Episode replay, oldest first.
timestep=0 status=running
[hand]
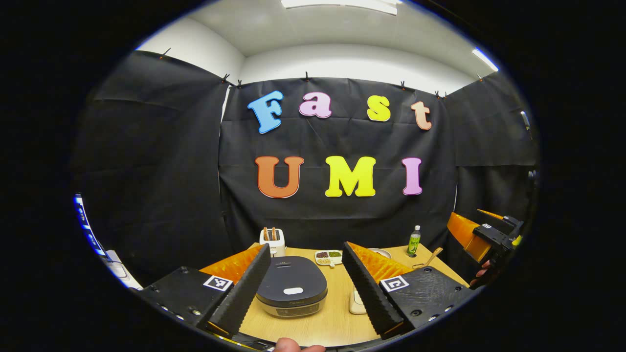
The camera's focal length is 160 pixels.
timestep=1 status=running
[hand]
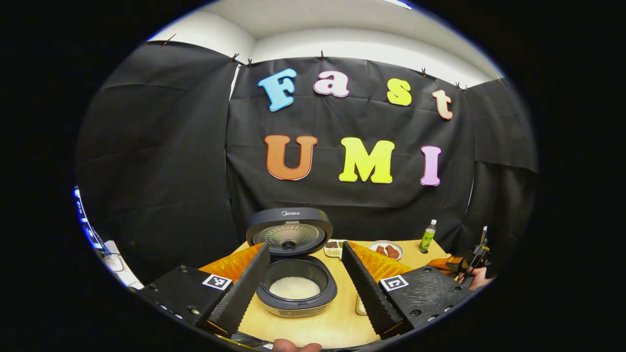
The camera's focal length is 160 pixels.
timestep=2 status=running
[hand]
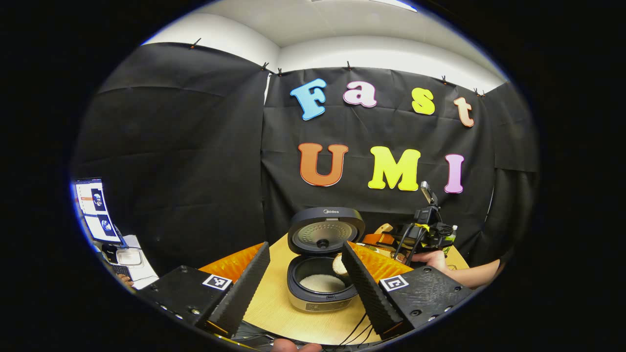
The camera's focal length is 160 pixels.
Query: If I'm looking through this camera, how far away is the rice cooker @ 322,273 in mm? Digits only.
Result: 473
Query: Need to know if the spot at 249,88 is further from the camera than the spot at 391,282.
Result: Yes.
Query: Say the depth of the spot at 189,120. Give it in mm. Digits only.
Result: 575
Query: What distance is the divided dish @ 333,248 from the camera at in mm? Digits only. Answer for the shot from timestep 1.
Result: 685
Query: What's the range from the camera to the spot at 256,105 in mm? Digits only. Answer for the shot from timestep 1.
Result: 844
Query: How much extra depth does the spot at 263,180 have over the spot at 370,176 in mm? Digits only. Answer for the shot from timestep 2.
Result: 148
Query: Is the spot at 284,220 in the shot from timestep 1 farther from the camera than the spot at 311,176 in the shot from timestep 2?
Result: No.
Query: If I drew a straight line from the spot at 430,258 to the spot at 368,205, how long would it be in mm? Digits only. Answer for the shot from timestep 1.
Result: 516
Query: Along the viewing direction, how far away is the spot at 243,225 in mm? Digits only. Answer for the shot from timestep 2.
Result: 915
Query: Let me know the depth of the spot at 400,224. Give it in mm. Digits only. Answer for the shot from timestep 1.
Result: 846
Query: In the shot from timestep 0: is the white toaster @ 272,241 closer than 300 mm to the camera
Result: No.
